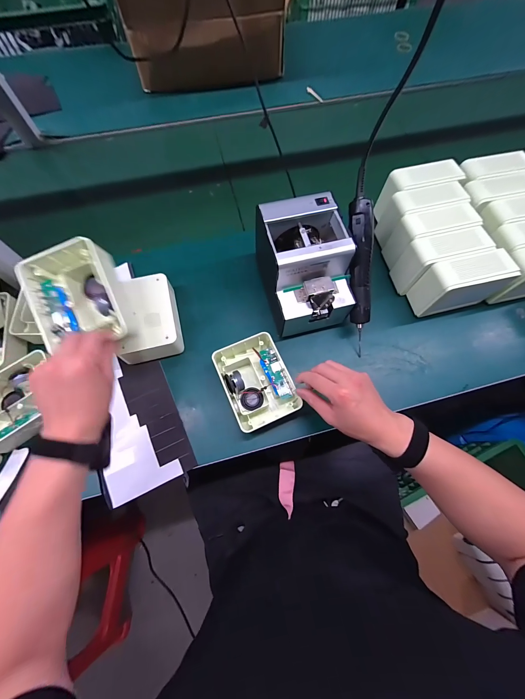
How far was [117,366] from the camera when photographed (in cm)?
47.6

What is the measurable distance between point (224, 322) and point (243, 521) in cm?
38.1

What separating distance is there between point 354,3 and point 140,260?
1.818 meters

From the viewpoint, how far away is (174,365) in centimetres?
49.4

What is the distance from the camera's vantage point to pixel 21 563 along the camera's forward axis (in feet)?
0.866

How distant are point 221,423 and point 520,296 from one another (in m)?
0.626

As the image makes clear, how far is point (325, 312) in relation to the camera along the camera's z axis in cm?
45.3

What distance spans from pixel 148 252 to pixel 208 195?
0.212m

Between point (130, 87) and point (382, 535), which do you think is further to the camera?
point (130, 87)

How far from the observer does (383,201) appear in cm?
55.3

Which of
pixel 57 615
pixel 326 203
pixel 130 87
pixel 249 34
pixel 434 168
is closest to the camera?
pixel 57 615

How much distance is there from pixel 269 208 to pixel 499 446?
87.7 cm

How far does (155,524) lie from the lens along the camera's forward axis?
1029 millimetres

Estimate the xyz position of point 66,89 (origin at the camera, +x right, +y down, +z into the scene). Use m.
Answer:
(-0.557, -0.742, 0.772)

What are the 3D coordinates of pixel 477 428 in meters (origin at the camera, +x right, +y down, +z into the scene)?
(0.740, 0.274, 0.934)

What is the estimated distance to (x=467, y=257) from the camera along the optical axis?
44.8 centimetres

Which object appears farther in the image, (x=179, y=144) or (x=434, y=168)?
(x=179, y=144)

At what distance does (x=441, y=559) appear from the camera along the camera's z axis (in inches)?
31.45

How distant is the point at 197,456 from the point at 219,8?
3.308 feet

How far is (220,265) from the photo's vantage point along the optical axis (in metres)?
0.559

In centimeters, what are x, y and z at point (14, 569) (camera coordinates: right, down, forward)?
(-23.8, 21.2, 26.0)

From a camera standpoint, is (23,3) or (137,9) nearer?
(137,9)

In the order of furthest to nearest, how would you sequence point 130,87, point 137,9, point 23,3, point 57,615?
point 23,3 > point 130,87 > point 137,9 > point 57,615
